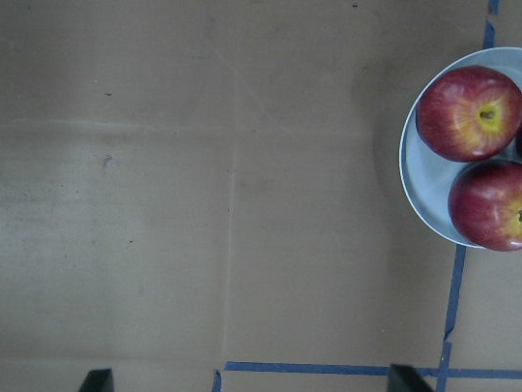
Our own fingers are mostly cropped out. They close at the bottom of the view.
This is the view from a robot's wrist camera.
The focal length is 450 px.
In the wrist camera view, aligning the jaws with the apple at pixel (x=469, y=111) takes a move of 7.5 inches right and 4.6 inches up.
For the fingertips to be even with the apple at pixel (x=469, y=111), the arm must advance 8.3 inches.
